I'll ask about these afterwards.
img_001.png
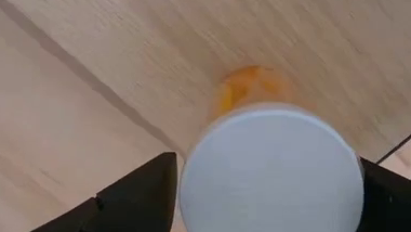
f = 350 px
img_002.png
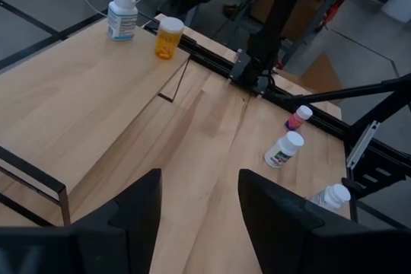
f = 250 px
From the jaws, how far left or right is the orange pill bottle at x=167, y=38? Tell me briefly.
Something like 1.4in left.
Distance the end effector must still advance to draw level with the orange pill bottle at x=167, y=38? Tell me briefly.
15.5in ahead.
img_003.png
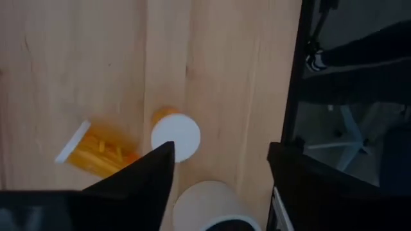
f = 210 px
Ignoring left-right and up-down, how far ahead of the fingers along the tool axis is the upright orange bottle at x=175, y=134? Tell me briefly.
Around 2.9in to go.
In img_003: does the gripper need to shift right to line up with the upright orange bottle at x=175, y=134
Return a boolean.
false
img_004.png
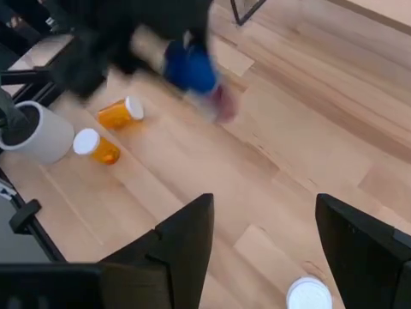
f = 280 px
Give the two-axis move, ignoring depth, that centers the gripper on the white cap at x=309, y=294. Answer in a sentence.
Move 2.3in right and 6.8in down to align with the white cap at x=309, y=294.
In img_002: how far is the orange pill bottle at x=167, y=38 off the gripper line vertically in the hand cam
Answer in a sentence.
Shift 3.0in up to line up.
